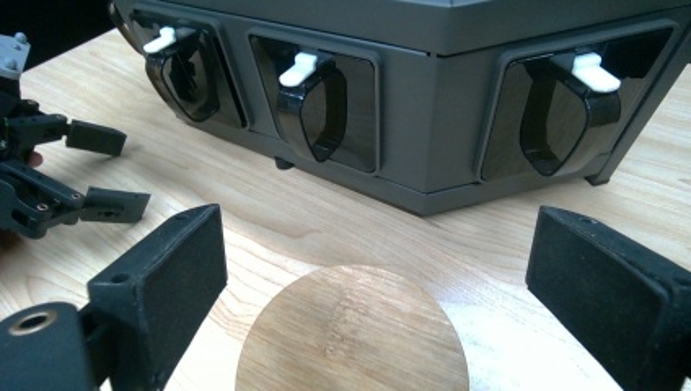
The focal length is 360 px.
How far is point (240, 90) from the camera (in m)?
0.240
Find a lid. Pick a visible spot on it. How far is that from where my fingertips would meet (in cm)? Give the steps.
Where the fingertips would meet: at (372, 216), depth ≈ 11.2 cm
Lid: at (351, 331), depth ≈ 11.0 cm
Forward = object depth - fingertip depth = 11.0 - 11.2 = -0.2 cm
Right of the fingertips ≈ -0.7 cm
Down from the fingertips ≈ 3.6 cm
Total distance = √(forward² + right² + down²) = √((-0.2)² + (-0.7)² + 3.6²) = 3.7 cm
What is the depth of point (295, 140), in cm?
20.4
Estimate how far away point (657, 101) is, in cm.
19.7
